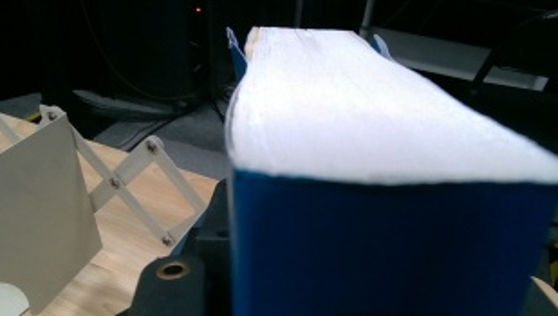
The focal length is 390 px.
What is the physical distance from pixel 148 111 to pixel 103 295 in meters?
1.53

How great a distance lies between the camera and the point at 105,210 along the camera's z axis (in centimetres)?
40.1

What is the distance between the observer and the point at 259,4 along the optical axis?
5.234 ft

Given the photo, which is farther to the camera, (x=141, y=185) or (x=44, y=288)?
(x=141, y=185)

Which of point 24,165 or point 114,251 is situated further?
point 114,251

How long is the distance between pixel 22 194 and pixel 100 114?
62.97 inches

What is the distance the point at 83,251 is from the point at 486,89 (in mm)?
1275

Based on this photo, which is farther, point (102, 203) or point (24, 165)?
point (102, 203)

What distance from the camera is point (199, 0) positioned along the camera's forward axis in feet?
5.07

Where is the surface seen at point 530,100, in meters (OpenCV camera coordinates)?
(0.777, -0.179, 1.219)

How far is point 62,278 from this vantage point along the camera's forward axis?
1.002 ft

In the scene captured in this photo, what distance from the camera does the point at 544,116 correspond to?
3.753 ft

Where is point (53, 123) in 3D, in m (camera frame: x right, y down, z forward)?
(-0.147, -0.022, 0.255)

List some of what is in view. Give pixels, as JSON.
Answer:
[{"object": "scissor links", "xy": [134, 188]}, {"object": "book", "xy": [383, 257]}]

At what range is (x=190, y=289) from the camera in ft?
0.24

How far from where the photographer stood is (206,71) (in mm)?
1756

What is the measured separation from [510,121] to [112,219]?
3.602ft

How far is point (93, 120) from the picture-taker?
66.58 inches
